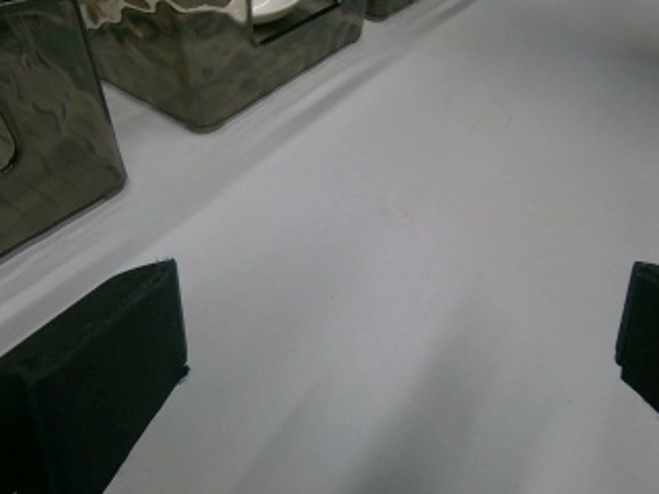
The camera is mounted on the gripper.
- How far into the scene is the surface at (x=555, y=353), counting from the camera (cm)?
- roughly 16cm
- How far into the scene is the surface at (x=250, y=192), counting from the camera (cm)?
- roughly 20cm
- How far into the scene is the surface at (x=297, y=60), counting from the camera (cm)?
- roughly 25cm
